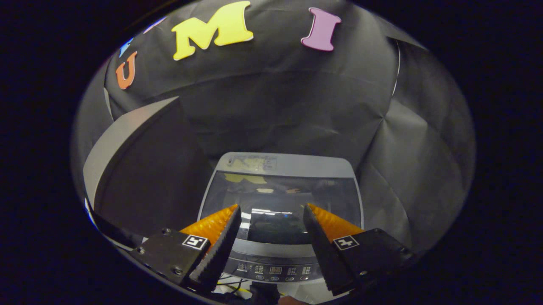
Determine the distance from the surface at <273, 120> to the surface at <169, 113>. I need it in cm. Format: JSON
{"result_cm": 42.3}
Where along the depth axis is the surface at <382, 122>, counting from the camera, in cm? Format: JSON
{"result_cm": 43.2}
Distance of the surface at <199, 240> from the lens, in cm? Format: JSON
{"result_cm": 6.1}
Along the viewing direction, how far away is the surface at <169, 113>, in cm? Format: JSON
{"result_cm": 18.5}
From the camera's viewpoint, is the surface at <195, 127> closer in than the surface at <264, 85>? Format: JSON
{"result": false}
